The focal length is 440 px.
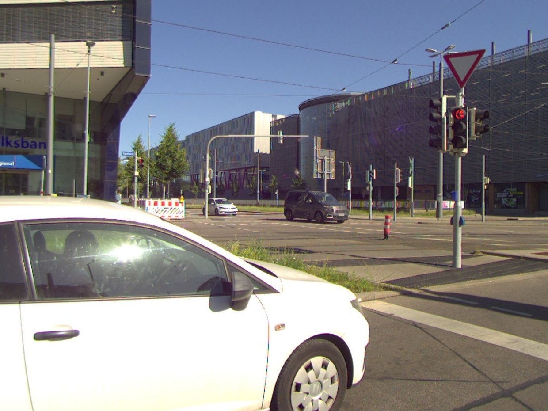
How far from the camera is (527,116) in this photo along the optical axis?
63.9 metres

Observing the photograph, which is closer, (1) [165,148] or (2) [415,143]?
(1) [165,148]

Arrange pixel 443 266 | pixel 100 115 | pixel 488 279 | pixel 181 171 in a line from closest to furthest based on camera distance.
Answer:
pixel 488 279
pixel 443 266
pixel 100 115
pixel 181 171

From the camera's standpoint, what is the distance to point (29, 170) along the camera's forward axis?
1341 inches

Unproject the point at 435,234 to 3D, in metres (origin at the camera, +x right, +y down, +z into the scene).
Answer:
(5.82, 1.01, 16.20)

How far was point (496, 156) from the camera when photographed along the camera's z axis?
67.4 metres

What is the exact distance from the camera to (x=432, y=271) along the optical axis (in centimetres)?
832

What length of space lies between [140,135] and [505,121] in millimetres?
53002

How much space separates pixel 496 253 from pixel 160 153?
28.7 m

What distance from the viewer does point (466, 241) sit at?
13903 mm

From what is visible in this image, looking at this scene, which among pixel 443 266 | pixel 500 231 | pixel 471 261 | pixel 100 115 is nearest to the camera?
pixel 443 266

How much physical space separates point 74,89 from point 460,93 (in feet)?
91.7

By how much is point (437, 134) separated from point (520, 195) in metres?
64.3

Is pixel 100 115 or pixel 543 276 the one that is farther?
pixel 100 115

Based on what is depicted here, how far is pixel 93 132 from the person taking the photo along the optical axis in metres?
36.2

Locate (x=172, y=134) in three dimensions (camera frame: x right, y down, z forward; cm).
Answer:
(-862, -577, 3604)

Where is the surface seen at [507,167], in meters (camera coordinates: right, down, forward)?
(34.16, -5.41, 66.12)

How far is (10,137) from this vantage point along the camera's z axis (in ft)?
97.1

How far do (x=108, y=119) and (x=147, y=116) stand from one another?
378 inches

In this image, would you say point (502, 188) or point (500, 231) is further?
point (502, 188)

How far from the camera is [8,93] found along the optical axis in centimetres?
2965

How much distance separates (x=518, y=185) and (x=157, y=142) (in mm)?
54282

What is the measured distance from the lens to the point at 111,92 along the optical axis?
30861 millimetres
